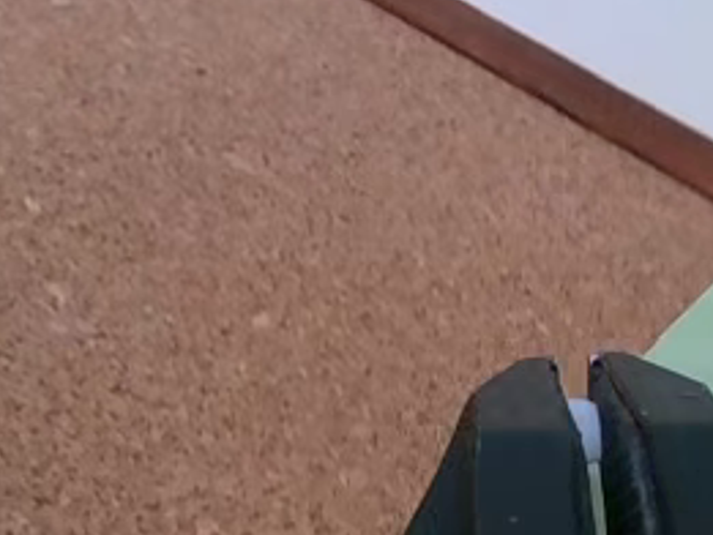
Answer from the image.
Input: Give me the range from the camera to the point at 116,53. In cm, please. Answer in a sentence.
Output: Along the camera's viewing axis, the point at 116,53 is 25.4 cm out.
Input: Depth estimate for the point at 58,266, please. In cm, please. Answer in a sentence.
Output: The point at 58,266 is at a depth of 19.9 cm.
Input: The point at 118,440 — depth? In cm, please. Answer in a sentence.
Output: The point at 118,440 lies at roughly 17.1 cm from the camera.
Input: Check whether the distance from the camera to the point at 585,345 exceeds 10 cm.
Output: Yes
